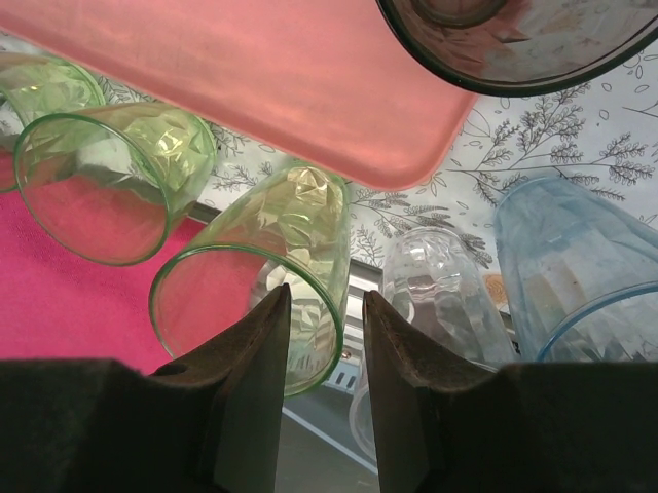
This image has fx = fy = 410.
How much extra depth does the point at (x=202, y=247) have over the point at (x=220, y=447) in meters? 0.089 meters
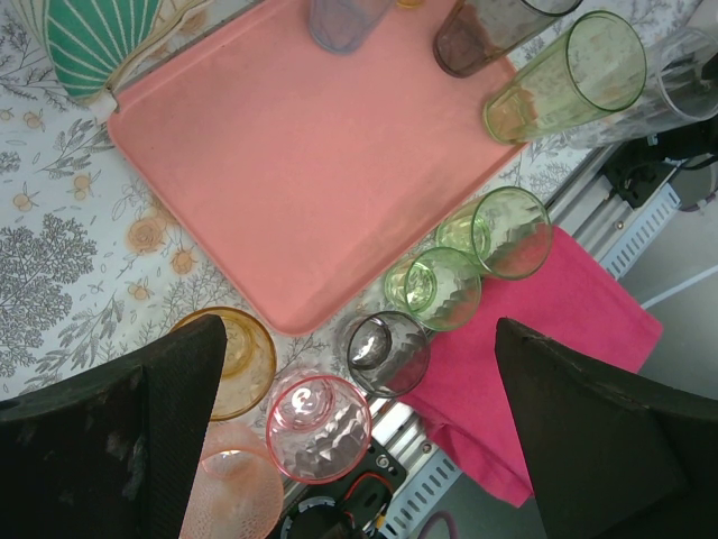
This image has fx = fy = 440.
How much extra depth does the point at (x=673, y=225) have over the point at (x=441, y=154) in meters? 0.094 meters
